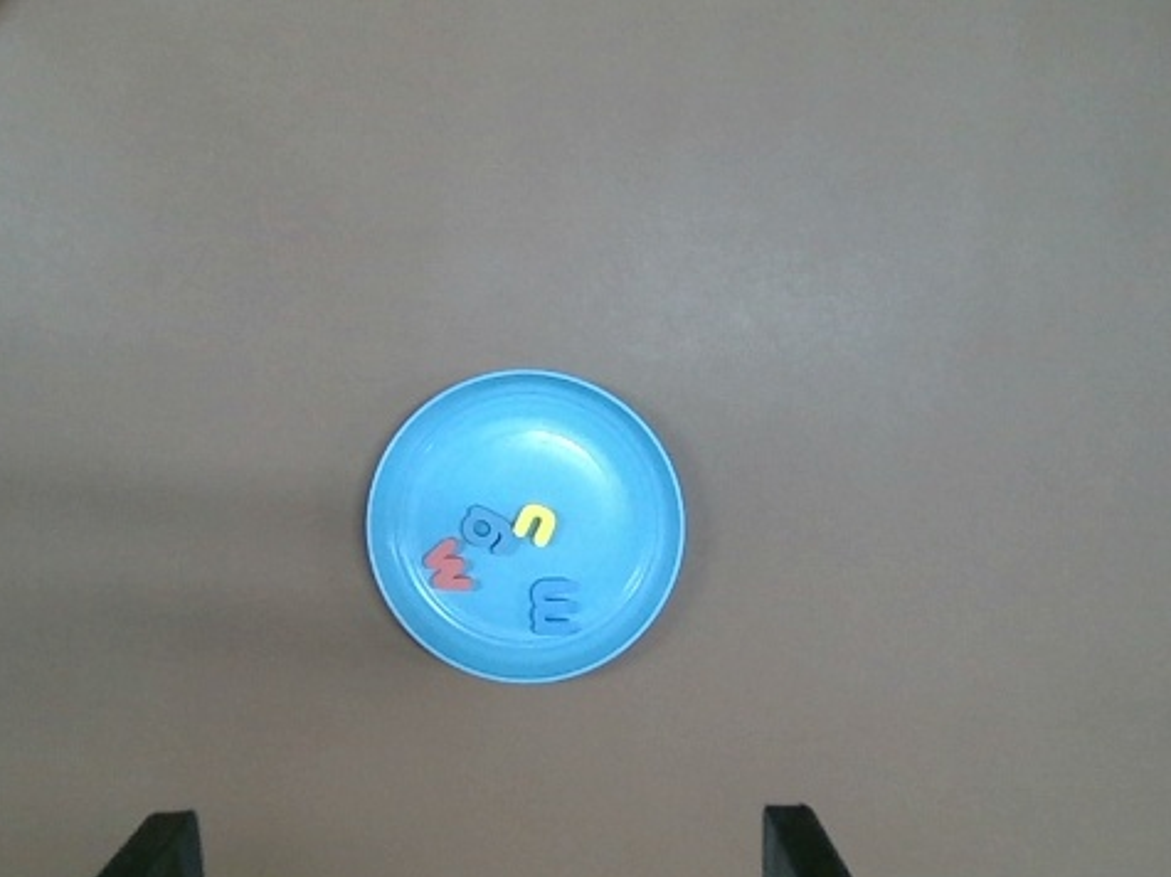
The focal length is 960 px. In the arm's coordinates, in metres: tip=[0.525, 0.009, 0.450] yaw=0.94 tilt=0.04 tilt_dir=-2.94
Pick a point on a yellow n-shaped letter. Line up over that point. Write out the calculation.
Yellow n-shaped letter: at (533, 521)
Spot straight below the gripper: (544, 505)
Gap right in the image ≈ -0.008 m
Gap up in the image ≈ -0.010 m
Image right, in the arm's axes = (cos(yaw), sin(yaw)) = (cos(0.94), sin(0.94)) = (0.590, 0.808)
Image up, in the arm's axes = (-sin(yaw), cos(yaw)) = (-0.808, 0.590)
Move = gap right * image right + gap up * image up = -0.008 * (0.590, 0.808) + (-0.010) * (-0.808, 0.590) = (0.003, -0.012) m
Target = tip + move = (0.525, 0.009) + (0.003, -0.012) = (0.528, -0.003) m
Distance to move = sqrt(0.003^2 + (-0.012)^2) = 0.012 m
Lined up before the move (within 0.02 m)? 0.012 < 0.02, so yes
